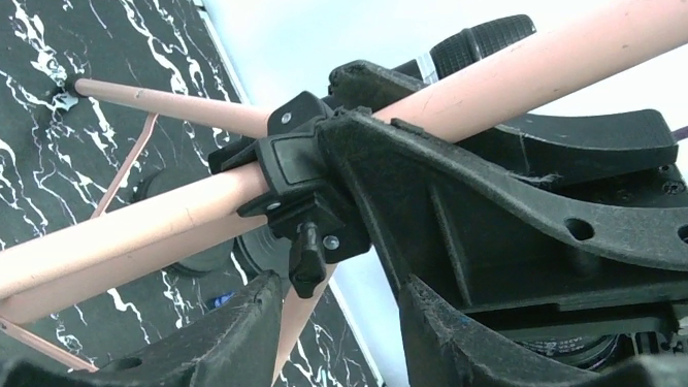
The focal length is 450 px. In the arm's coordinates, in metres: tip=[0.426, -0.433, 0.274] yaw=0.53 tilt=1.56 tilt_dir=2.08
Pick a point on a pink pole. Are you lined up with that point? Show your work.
Pink pole: at (677, 8)
Where the gripper would land, going straight down: (338, 282)
Gap right in the picture ≈ -0.026 m (measured parallel to the ground, though from here the point appears right of the landing spot)
Gap up in the picture ≈ 0.021 m
Picture right, in the arm's axes = (cos(yaw), sin(yaw)) = (cos(0.53), sin(0.53)) = (0.863, 0.506)
Picture up, in the arm's axes = (-sin(yaw), cos(yaw)) = (-0.506, 0.863)
Move = gap right · picture right + gap up · picture up = -0.026 · (0.863, 0.506) + 0.021 · (-0.506, 0.863) = (-0.033, 0.005) m
Goal = tip + move = (0.426, -0.433) + (-0.033, 0.005) = (0.393, -0.428) m
Length of the move = √((-0.033)² + 0.005²) = 0.033 m
Lined up (within 0.02 m)? 0.033 ≥ 0.02, so no
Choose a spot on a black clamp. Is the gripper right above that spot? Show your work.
Black clamp: at (306, 204)
Where the gripper would land, going straight down: (338, 282)
Gap right in the picture ≈ -0.027 m
Gap up in the picture ≈ 0.011 m
Picture right, in the arm's axes = (cos(yaw), sin(yaw)) = (cos(0.53), sin(0.53)) = (0.863, 0.506)
Picture up, in the arm's axes = (-sin(yaw), cos(yaw)) = (-0.506, 0.863)
Move = gap right · picture right + gap up · picture up = -0.027 · (0.863, 0.506) + 0.011 · (-0.506, 0.863) = (-0.029, -0.004) m
Goal = tip + move = (0.426, -0.433) + (-0.029, -0.004) = (0.397, -0.437) m
Length of the move = √((-0.029)² + (-0.004)²) = 0.029 m
Lined up (within 0.02 m)? 0.029 ≥ 0.02, so no
